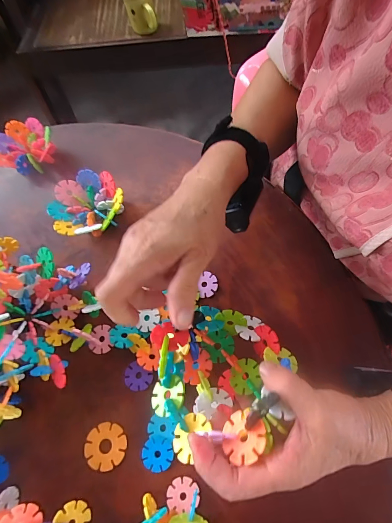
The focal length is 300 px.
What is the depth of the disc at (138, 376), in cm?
33.2
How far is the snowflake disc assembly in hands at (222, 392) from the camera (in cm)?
25.0
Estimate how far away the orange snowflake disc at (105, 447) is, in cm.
31.2
